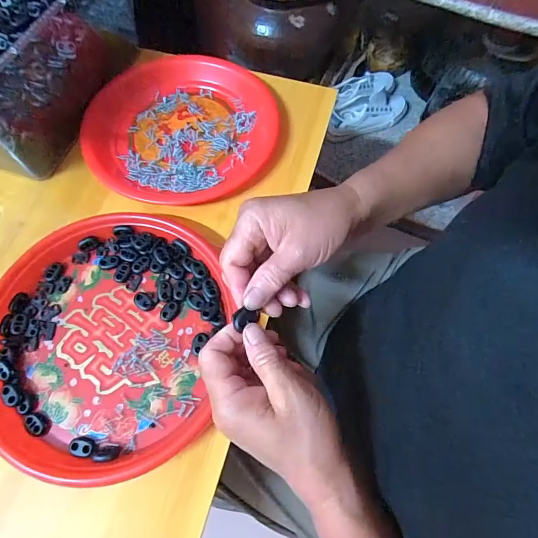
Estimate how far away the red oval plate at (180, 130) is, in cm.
46.2
